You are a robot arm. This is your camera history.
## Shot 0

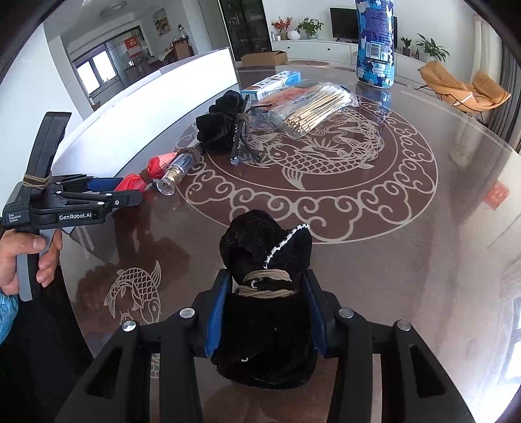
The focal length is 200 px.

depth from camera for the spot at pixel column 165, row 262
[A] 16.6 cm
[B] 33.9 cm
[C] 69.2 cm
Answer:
[A]
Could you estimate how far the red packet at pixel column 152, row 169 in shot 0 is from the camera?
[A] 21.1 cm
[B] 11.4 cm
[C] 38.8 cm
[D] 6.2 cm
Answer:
[A]
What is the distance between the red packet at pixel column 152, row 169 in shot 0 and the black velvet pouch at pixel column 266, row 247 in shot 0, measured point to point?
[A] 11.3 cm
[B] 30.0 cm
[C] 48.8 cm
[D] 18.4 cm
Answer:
[D]
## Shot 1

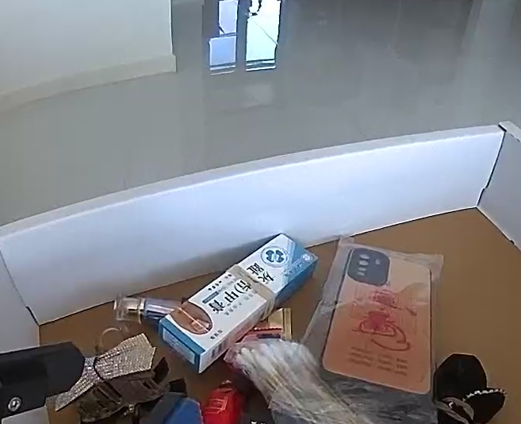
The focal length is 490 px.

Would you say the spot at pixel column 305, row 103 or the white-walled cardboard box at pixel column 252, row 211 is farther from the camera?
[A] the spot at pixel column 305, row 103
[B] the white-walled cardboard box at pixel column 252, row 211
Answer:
[A]
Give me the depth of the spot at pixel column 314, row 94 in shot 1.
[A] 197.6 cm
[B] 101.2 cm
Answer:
[A]
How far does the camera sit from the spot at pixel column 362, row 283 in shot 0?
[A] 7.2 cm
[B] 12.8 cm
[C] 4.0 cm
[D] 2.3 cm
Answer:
[B]
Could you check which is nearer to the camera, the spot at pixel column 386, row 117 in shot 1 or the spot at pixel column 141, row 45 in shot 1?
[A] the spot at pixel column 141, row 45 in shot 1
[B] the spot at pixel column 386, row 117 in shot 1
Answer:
[B]
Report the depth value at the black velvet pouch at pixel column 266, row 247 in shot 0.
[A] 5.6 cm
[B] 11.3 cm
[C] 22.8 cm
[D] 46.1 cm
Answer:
[B]
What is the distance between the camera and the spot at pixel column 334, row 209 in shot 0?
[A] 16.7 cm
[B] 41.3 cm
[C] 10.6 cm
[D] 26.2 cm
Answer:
[A]
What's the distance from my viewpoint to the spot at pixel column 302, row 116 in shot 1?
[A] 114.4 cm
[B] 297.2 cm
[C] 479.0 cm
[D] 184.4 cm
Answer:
[D]
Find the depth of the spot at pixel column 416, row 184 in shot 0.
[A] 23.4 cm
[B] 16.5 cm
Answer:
[B]
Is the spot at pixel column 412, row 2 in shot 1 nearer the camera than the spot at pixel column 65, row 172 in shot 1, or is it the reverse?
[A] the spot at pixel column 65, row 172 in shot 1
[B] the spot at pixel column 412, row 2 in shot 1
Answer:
[A]
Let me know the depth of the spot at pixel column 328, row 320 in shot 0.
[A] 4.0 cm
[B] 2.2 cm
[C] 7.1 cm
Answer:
[C]
